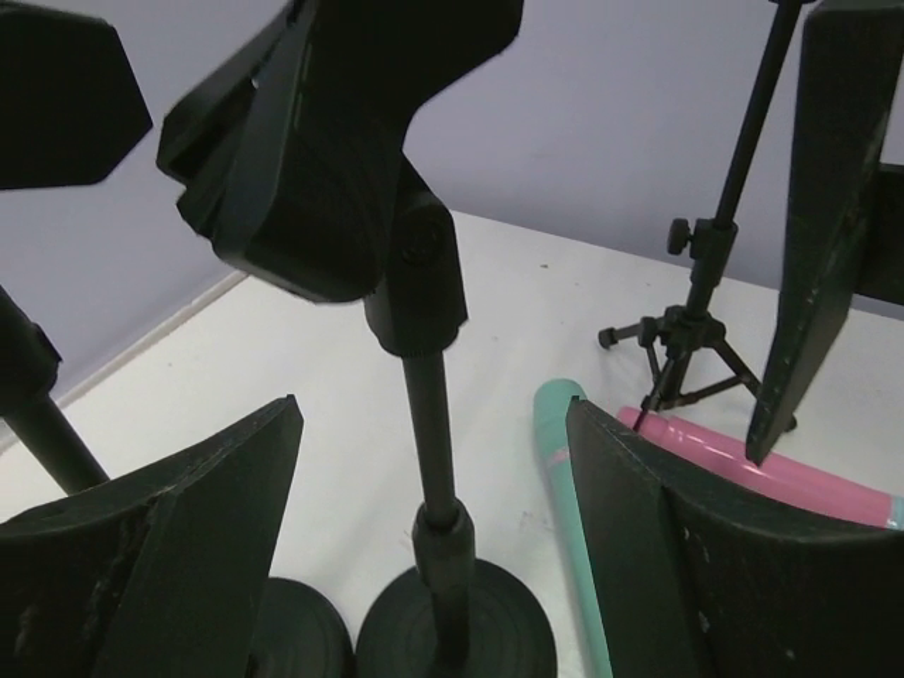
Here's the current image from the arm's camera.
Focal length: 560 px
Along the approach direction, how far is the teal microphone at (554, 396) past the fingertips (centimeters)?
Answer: Approx. 14.3cm.
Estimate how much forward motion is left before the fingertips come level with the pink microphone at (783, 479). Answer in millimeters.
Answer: About 76mm, forward only.
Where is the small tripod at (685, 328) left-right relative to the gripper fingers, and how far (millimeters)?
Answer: Probably 158mm to the right.
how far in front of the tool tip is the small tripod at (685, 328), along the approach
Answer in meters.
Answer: 0.160m ahead.
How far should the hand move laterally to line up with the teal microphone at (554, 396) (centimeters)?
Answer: Maybe 7.6cm to the right.
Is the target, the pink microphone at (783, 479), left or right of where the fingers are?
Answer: I'd say right.
